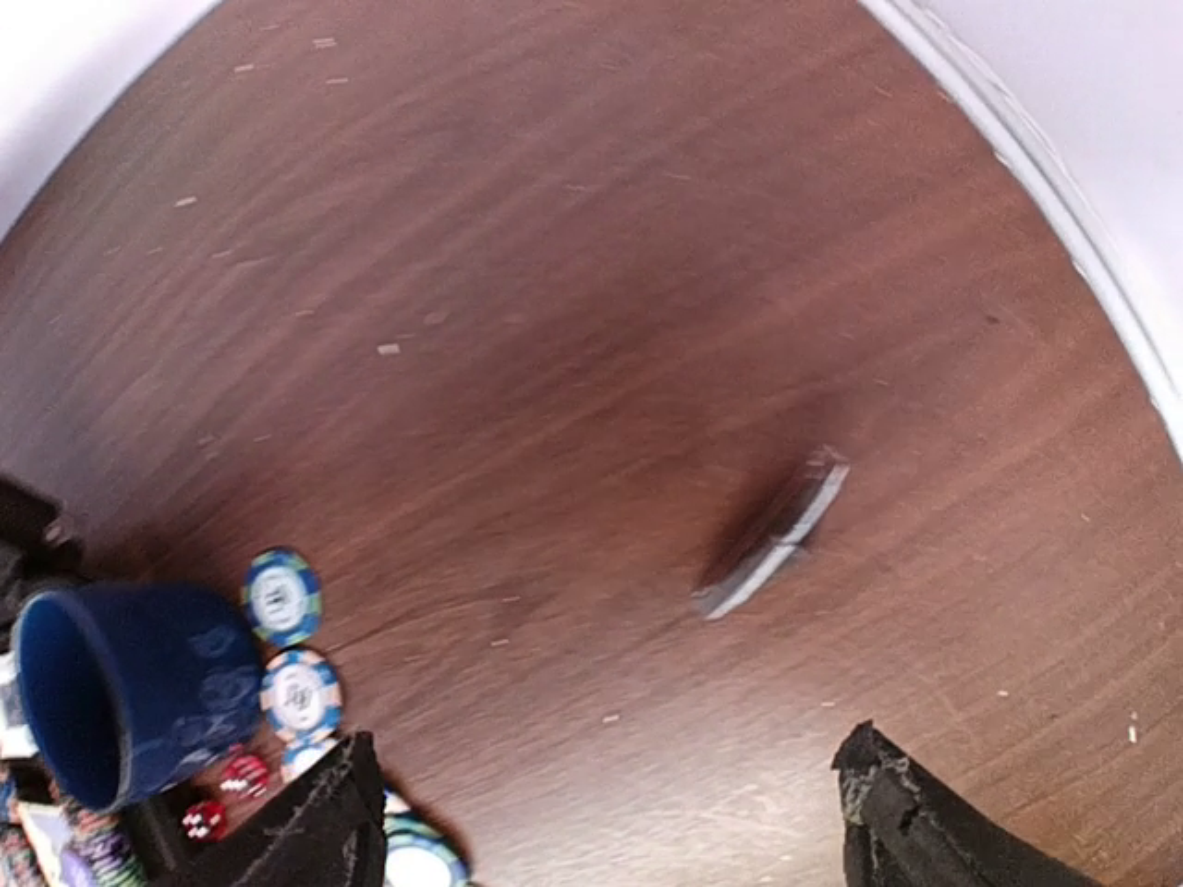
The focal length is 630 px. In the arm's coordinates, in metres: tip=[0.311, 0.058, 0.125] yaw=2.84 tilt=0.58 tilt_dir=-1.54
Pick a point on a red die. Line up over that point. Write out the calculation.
Red die: pixel (244, 777)
Going straight down, the gripper lands at: (681, 643)
Offset right in the picture ≈ -0.189 m
Offset up in the picture ≈ -0.077 m
Picture right, in the arm's axes = (cos(yaw), sin(yaw)) = (cos(2.84), sin(2.84)) = (-0.955, 0.297)
Picture up, in the arm's axes = (-sin(yaw), cos(yaw)) = (-0.297, -0.955)
Move = offset right × picture right + offset up × picture up = -0.189 × (-0.955, 0.297) + (-0.077) × (-0.297, -0.955) = (0.203, 0.017) m
New position = tip + move = (0.311, 0.058) + (0.203, 0.017) = (0.514, 0.075) m
Length of the move = √(0.203² + 0.017²) = 0.204 m
Lined up before the move (within 0.02 m)? 0.204 ≥ 0.02, so no
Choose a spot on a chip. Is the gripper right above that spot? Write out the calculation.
Chip: pixel (281, 590)
Going straight down, the gripper lands at: (681, 643)
Offset right in the picture ≈ -0.162 m
Offset up in the picture ≈ 0.012 m
Picture right, in the arm's axes = (cos(yaw), sin(yaw)) = (cos(2.84), sin(2.84)) = (-0.955, 0.297)
Picture up, in the arm's axes = (-sin(yaw), cos(yaw)) = (-0.297, -0.955)
Move = offset right × picture right + offset up × picture up = -0.162 × (-0.955, 0.297) + 0.012 × (-0.297, -0.955) = (0.151, -0.060) m
New position = tip + move = (0.311, 0.058) + (0.151, -0.060) = (0.462, -0.002) m
Length of the move = √(0.151² + (-0.060)²) = 0.162 m
Lined up (within 0.02 m)? 0.162 ≥ 0.02, so no
